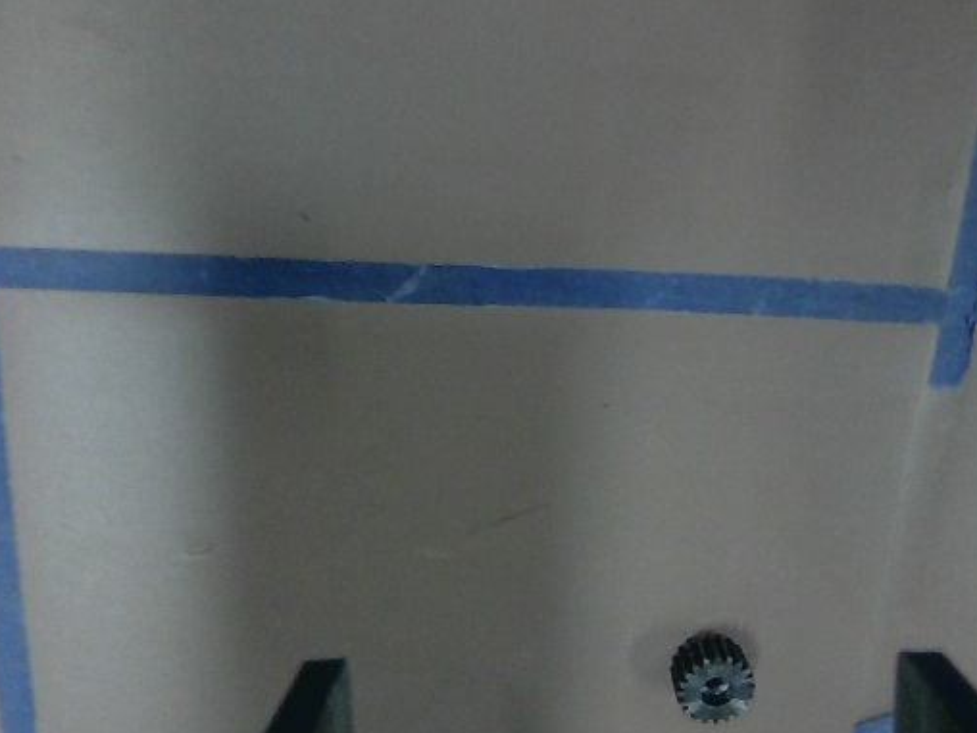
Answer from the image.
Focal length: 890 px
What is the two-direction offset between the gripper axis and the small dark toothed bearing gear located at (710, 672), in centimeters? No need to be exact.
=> 3 centimeters to the right, 4 centimeters down
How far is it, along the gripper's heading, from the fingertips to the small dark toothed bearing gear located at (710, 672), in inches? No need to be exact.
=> 3 inches
